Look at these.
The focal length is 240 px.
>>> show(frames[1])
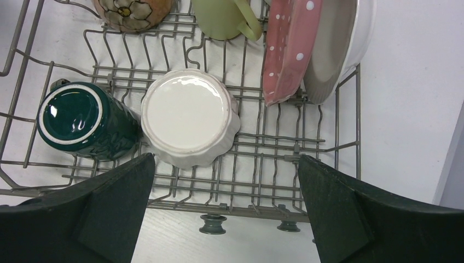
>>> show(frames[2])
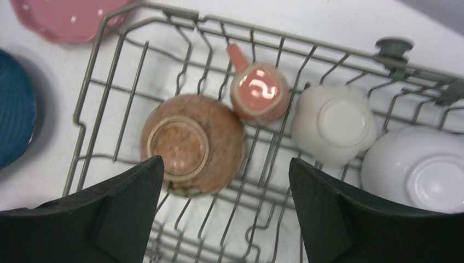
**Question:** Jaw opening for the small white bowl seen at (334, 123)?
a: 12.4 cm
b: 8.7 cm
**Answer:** b

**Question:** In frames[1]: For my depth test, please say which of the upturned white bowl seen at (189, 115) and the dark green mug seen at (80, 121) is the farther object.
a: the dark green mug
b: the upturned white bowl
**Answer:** b

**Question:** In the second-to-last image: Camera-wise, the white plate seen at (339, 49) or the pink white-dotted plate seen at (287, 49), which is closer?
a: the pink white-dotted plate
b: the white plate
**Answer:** a

